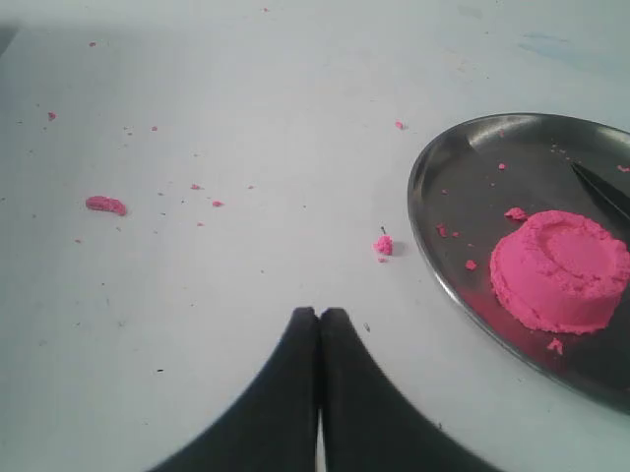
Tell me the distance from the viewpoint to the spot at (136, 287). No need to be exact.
26 centimeters
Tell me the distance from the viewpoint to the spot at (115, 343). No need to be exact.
23 centimeters
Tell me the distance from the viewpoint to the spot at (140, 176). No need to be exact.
33 centimeters
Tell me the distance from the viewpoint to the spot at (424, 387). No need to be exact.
22 centimeters
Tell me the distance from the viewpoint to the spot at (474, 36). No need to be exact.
58 centimeters
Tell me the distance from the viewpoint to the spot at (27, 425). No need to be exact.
20 centimeters
